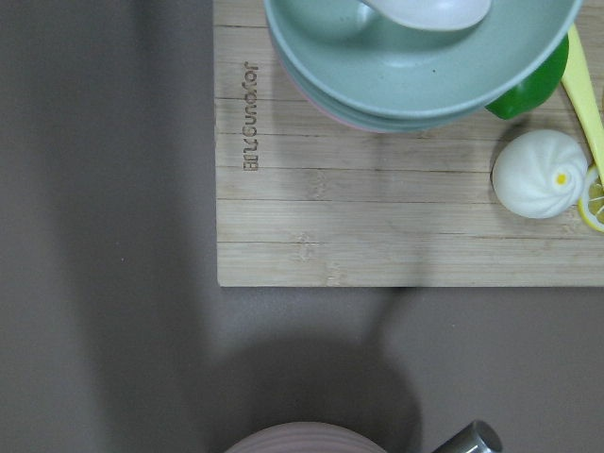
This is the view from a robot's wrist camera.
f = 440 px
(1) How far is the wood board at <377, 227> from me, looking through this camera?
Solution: 12.3 in
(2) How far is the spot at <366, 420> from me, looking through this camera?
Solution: 14.1 in
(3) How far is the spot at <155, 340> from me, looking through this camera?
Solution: 13.1 in
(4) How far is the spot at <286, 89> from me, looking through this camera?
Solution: 11.4 in
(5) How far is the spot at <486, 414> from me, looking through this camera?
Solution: 14.3 in
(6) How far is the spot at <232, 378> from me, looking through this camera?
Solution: 13.5 in
